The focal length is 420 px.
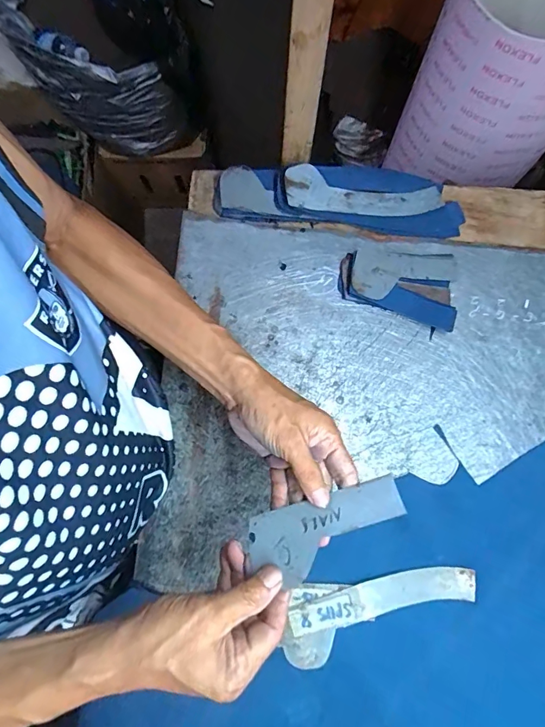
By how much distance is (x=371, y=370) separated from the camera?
0.521 m

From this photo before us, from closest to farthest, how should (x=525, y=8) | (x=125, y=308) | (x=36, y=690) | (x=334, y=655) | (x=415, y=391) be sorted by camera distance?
(x=36, y=690) < (x=125, y=308) < (x=334, y=655) < (x=415, y=391) < (x=525, y=8)

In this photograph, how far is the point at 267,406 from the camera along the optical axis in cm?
34.5

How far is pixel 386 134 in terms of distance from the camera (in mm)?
1288

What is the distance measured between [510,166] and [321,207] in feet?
1.811

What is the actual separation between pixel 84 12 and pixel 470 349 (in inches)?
51.42

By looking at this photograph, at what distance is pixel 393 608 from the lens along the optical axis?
0.455 metres

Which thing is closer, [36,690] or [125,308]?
[36,690]

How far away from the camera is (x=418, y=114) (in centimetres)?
81.7

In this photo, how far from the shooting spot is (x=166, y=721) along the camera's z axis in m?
0.422

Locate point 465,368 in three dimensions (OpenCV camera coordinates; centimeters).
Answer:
(23.9, 0.5, 52.6)

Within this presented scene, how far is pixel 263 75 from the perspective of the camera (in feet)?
3.554

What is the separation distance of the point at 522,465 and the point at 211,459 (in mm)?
359

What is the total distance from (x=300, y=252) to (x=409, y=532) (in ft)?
1.174

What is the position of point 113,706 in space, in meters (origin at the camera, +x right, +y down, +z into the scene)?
(-0.155, 0.334, 0.428)

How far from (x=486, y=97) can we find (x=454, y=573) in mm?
716

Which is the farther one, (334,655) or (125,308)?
(334,655)

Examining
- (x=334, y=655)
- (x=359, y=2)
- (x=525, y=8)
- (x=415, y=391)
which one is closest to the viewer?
(x=334, y=655)

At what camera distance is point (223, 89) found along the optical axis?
113.1cm

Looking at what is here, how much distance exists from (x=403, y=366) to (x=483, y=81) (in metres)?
0.509

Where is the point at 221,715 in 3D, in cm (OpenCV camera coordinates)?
(-4.9, 34.1, 42.8)

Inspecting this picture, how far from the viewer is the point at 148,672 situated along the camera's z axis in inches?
11.35

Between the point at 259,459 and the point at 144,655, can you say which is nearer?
the point at 144,655
